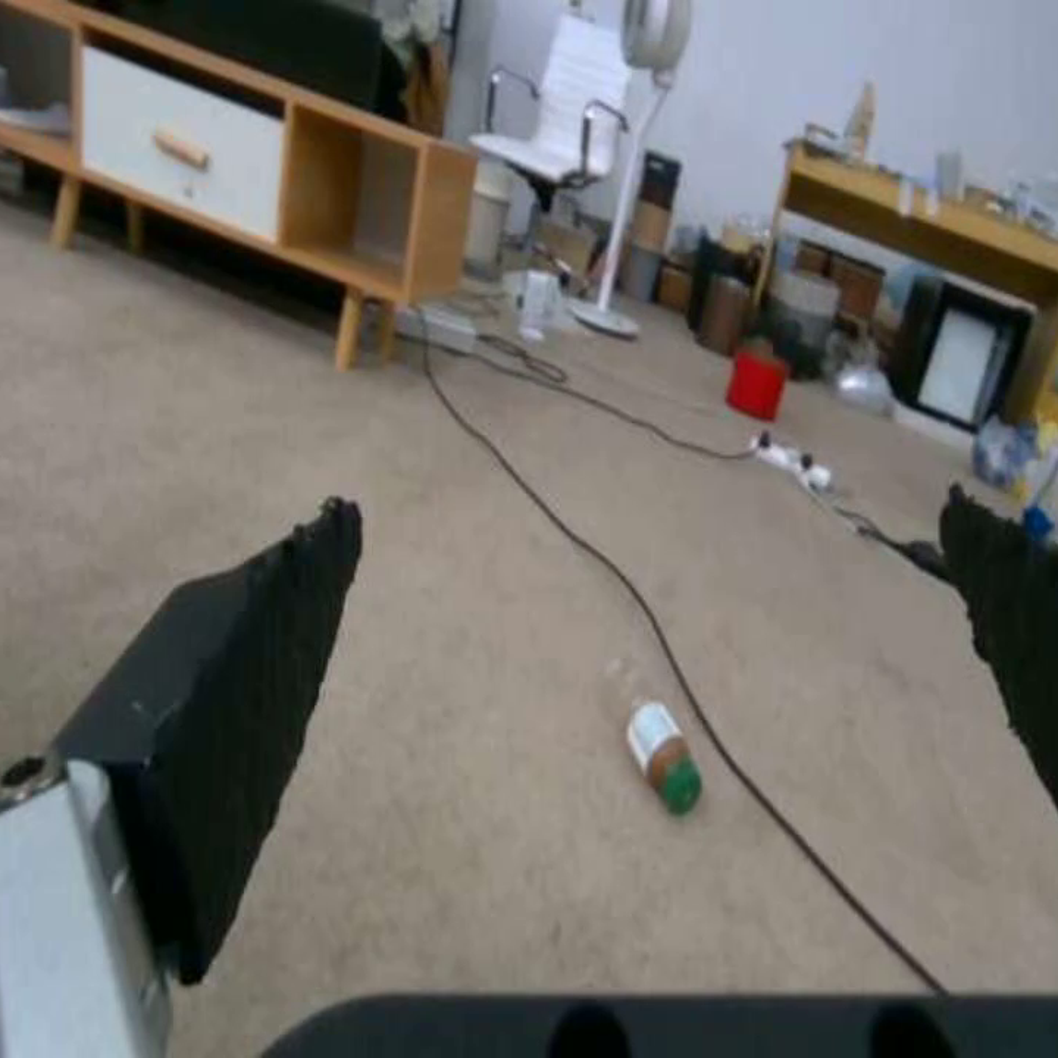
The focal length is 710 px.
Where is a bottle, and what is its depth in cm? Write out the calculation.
Position in the image: (661, 753)
Opposite edges: (614, 663), (691, 809)
Size in the image = √((691 − 614)² + (809 − 663)²) = 165 px
Actual size ≈ 16.2 cm
Distance = focal length × actual size ÷ size in the image = 710 × 16.2 ÷ 165 = 69.7 cm
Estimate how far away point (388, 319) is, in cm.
161.7
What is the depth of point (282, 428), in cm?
115.2
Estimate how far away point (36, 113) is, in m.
1.571
